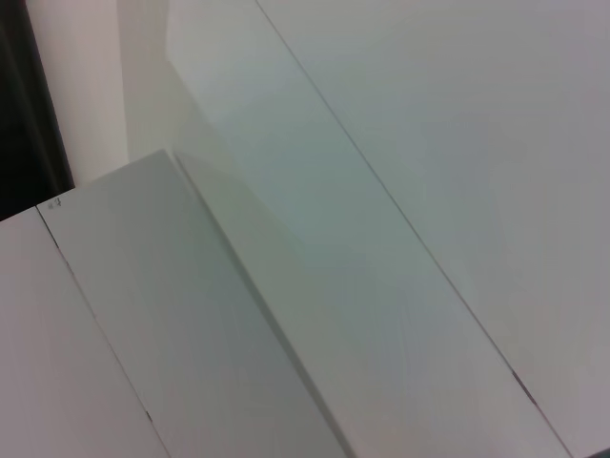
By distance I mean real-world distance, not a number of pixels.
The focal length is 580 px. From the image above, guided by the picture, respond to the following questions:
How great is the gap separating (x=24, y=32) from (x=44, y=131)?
61.5cm

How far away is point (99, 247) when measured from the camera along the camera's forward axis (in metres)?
1.454

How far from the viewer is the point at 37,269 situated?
141.8cm

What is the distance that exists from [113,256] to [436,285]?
96.9cm

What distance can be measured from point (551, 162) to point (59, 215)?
128.0 centimetres

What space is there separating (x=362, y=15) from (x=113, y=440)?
3.599 feet

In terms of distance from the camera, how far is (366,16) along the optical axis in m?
0.630

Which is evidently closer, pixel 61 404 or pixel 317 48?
pixel 317 48

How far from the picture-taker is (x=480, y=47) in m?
0.523

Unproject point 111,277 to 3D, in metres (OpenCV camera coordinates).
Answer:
(-0.494, 0.113, 1.432)

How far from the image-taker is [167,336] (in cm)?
139.7

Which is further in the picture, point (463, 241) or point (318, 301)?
point (318, 301)

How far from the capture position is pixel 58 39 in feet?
6.826

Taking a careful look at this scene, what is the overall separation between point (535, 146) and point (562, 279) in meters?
0.134

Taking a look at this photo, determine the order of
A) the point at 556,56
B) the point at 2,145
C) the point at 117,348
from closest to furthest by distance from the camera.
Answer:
the point at 556,56
the point at 117,348
the point at 2,145

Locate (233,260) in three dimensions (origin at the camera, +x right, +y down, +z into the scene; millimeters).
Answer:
(-200, 76, 1472)

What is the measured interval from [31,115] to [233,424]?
2268 mm

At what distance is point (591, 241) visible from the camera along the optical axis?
0.513 metres

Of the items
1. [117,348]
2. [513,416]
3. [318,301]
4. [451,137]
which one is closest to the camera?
[451,137]

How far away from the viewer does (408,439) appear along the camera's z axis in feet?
3.284

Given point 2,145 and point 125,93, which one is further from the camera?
point 2,145

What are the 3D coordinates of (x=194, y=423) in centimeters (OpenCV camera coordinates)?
(-26.8, 44.2, 133.8)

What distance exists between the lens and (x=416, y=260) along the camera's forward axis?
2.449 ft
